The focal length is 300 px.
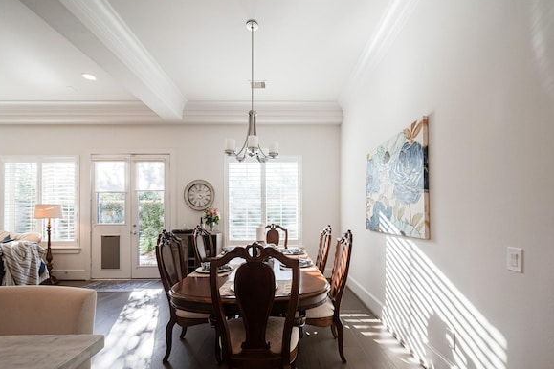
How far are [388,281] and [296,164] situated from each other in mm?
2938

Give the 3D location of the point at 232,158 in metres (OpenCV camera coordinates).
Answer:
(-0.83, -0.49, 5.64)

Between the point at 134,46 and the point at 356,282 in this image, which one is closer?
the point at 134,46

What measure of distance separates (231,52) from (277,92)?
1.40 meters

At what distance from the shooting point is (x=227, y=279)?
2.42 m

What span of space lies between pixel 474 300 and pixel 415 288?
77 cm

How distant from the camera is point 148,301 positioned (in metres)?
4.20

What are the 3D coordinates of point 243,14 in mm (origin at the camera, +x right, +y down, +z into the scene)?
(-325, -1649, 2950)

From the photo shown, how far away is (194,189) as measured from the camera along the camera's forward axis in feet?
18.3

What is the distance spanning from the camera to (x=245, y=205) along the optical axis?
561 cm

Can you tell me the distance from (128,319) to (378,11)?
430cm

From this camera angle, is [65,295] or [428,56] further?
[428,56]

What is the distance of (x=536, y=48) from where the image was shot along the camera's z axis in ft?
4.76

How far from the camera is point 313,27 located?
313 centimetres

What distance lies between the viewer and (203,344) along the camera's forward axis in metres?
2.84

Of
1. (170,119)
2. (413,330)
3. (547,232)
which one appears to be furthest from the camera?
(170,119)

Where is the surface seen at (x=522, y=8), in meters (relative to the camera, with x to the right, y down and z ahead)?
(1.25, -0.90, 1.53)

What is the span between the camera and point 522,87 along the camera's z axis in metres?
1.53

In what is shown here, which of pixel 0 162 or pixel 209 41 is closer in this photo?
pixel 209 41

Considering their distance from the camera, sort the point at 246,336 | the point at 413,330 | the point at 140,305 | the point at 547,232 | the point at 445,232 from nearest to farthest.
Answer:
the point at 547,232, the point at 246,336, the point at 445,232, the point at 413,330, the point at 140,305

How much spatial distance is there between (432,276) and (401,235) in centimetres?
59

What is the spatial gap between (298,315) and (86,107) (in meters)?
5.34

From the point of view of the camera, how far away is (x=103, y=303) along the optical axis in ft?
13.5
